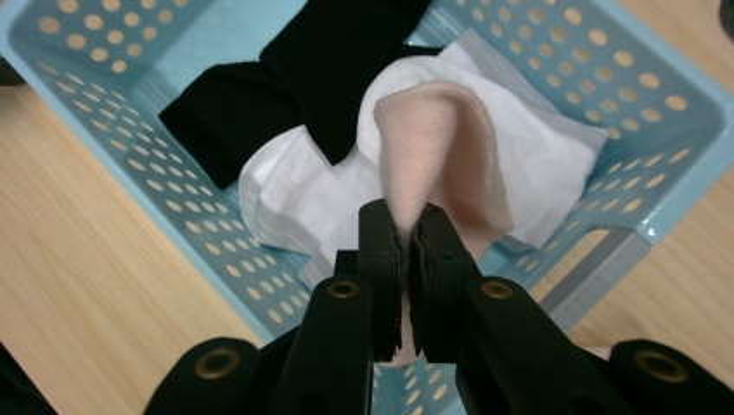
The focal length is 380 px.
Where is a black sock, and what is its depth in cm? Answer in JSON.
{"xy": [295, 73], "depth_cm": 23.6}
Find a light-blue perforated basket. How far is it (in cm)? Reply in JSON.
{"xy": [665, 156], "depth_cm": 17.4}
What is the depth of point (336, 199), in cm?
24.3
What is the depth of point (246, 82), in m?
0.244
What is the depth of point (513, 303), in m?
0.065
